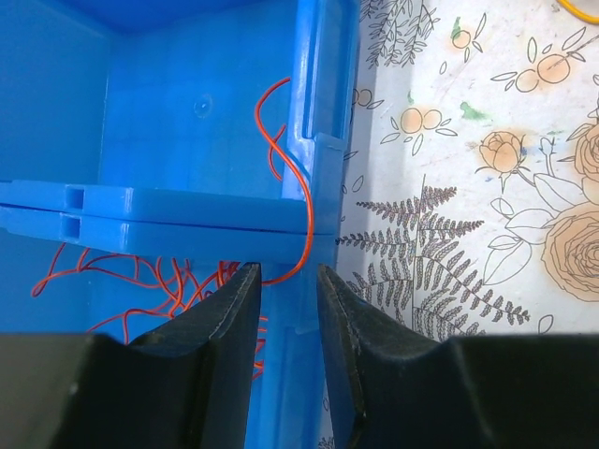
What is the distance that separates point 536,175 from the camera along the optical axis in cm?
15.7

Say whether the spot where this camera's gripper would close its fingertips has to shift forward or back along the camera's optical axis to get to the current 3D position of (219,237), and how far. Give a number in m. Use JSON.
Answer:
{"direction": "back", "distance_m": 0.018}

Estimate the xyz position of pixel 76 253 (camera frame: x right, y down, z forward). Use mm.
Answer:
(-173, 21, 292)

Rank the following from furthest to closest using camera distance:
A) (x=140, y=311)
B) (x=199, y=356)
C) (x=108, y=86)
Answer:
(x=108, y=86) > (x=140, y=311) > (x=199, y=356)

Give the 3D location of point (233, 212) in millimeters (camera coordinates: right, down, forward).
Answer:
(-21, -6, 134)

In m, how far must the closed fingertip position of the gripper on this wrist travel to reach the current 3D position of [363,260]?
0.060

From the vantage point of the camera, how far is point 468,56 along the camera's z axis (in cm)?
17.2

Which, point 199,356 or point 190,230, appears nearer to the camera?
point 199,356

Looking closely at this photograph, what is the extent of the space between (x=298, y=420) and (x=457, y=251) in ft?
0.354

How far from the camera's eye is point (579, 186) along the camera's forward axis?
15.0 cm

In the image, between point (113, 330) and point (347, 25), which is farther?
point (113, 330)

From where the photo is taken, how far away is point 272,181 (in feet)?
0.724

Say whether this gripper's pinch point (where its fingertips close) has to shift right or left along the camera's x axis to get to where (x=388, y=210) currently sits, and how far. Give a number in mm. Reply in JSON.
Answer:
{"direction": "right", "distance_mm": 51}

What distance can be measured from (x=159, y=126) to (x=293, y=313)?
0.622ft

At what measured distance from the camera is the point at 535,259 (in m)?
0.157

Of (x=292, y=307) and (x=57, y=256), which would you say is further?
(x=57, y=256)

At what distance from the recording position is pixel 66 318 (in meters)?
0.294

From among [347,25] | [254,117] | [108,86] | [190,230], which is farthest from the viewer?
[108,86]

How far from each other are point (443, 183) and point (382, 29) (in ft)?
0.292

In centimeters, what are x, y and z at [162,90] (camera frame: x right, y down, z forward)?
(-9.6, -10.2, 27.0)

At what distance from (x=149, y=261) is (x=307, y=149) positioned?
0.173 meters

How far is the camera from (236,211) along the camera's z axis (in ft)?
0.441

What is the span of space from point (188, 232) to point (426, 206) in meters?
0.115

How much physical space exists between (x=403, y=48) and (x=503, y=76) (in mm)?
50

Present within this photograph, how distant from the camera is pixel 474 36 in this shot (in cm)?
17.1

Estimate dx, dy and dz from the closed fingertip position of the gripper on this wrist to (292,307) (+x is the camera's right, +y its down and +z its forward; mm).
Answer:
(2, 15, 3)

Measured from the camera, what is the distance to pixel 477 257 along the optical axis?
0.168 meters
